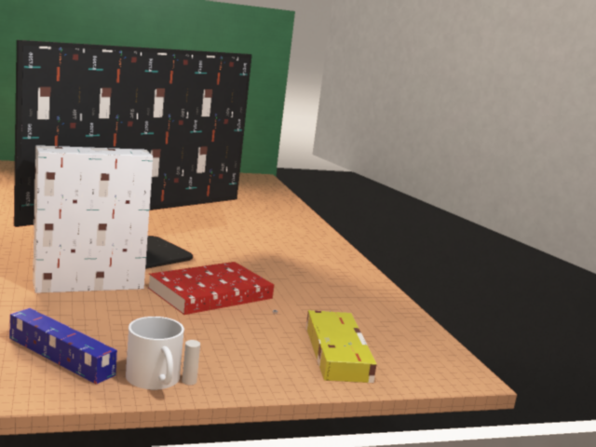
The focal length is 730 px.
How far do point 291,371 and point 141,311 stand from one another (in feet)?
1.08

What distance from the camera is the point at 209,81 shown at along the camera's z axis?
166.3cm

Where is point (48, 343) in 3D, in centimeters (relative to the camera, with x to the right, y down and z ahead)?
(-39.1, 18.8, 113.9)

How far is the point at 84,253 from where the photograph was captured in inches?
55.10

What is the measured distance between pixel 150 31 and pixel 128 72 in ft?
3.06

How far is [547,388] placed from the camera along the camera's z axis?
2730 mm

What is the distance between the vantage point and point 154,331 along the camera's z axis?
1.16 meters

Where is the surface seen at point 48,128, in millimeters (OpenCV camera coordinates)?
(-484, -184, 1411)

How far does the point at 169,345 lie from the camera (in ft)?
3.57

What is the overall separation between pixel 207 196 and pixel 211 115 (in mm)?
196

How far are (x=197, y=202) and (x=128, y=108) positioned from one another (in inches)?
12.11

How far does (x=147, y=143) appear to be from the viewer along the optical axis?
1.59 metres

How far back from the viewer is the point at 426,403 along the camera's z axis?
1.19 m

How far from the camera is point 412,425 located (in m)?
2.36

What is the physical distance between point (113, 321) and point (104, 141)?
407 millimetres

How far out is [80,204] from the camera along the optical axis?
4.488 feet

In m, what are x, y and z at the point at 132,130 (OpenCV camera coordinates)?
(-0.352, -0.197, 1.551)

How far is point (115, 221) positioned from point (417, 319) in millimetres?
636
